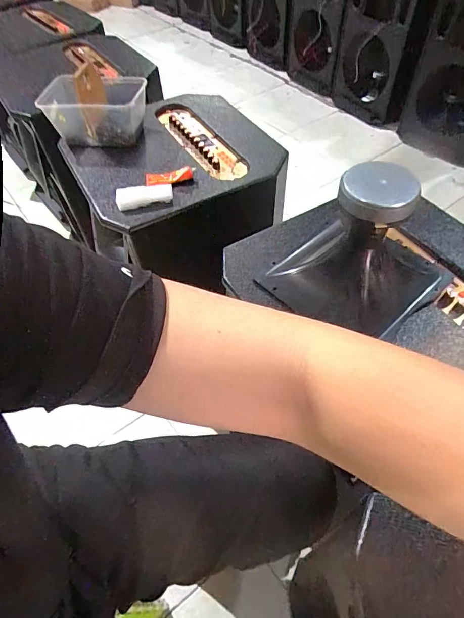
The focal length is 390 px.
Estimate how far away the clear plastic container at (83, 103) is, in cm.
71.5
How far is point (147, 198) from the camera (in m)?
0.615
